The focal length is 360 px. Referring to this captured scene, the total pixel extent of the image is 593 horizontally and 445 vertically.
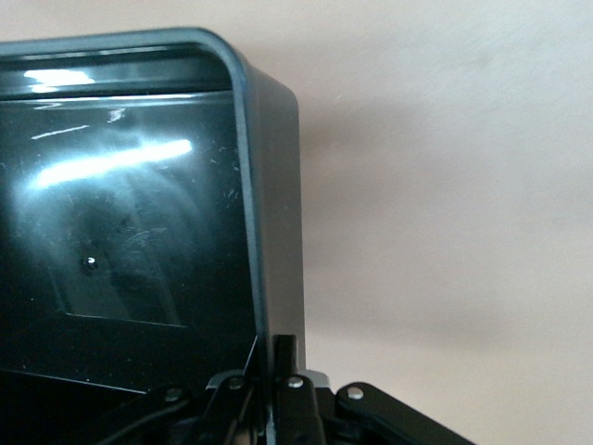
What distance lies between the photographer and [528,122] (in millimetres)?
254

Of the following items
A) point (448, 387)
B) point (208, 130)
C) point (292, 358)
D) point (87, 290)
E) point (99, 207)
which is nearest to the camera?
point (292, 358)

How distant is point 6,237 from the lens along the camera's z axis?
26.0 centimetres

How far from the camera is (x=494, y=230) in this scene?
0.28 metres

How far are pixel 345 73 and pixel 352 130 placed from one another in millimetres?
43

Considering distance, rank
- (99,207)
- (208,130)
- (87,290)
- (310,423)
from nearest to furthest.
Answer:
(310,423)
(208,130)
(99,207)
(87,290)

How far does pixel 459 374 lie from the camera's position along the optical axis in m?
0.34

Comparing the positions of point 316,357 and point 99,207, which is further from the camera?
point 316,357

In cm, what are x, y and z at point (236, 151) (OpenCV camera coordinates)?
(-3.6, -4.2, 20.8)

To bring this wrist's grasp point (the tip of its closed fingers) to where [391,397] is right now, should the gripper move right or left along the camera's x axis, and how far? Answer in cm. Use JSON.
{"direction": "right", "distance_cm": 3.9}

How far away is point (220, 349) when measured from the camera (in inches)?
10.08

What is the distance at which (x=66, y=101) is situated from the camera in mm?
217

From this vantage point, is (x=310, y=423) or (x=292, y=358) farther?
(x=292, y=358)

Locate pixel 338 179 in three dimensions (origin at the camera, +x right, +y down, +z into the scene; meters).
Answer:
(0.033, -0.037, 0.302)

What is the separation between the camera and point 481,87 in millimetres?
254

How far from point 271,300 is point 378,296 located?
0.736 feet

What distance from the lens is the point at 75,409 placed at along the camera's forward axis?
251 mm

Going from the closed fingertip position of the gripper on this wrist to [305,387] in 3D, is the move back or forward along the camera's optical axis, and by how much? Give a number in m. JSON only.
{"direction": "back", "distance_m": 0.049}

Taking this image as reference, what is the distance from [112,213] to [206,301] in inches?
3.44

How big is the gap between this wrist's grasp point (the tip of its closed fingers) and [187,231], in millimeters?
110

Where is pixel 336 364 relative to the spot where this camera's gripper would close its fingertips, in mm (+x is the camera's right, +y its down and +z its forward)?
(50, 85, 203)

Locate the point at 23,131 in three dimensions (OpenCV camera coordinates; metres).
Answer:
(-0.177, -0.060, 0.229)

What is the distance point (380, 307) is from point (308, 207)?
4.54 inches

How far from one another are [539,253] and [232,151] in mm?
251

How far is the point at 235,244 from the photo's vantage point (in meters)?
0.23

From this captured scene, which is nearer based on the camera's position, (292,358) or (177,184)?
(292,358)

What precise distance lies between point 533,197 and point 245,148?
257 millimetres
